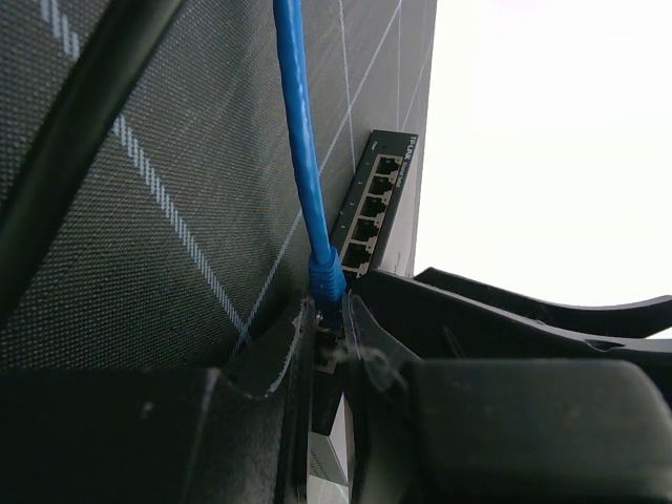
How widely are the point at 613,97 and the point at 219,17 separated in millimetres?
499

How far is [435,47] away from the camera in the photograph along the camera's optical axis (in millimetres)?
446

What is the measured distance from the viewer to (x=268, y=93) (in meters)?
0.11

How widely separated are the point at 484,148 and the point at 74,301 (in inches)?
21.44

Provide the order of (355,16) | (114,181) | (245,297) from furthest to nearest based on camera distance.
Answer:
(355,16) → (245,297) → (114,181)

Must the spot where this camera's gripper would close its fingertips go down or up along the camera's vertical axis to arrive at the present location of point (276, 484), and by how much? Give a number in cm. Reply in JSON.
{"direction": "down", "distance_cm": 2.1}

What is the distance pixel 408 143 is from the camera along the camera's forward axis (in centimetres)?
21.9

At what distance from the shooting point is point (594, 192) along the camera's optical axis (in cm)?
54.3

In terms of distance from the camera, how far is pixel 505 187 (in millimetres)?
574

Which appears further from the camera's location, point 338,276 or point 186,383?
point 338,276

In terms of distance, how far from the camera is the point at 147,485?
2.9cm

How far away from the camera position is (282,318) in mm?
118

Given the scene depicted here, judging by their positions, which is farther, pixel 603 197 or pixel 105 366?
pixel 603 197

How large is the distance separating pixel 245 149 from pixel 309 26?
0.05m

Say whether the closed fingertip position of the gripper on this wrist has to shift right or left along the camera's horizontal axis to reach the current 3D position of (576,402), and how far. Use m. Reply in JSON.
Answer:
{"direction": "right", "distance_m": 0.022}

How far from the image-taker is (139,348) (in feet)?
0.25

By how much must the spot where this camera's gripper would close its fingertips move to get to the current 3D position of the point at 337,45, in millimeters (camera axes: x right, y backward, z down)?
(3, 0, -94)

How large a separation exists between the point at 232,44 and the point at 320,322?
0.10 meters

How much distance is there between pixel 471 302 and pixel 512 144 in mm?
452

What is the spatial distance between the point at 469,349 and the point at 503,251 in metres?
0.60

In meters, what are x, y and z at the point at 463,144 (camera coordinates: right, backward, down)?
(0.165, -0.535, -0.143)

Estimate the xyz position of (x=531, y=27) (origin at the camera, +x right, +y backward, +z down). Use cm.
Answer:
(19.5, -40.9, -22.7)

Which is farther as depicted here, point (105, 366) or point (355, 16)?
point (355, 16)

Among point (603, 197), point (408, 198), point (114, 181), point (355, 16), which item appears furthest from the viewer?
point (603, 197)

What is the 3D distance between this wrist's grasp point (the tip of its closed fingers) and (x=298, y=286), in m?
0.01

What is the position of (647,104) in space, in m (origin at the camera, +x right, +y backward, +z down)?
(0.333, -0.438, -0.161)

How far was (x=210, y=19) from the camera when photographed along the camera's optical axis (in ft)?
0.26
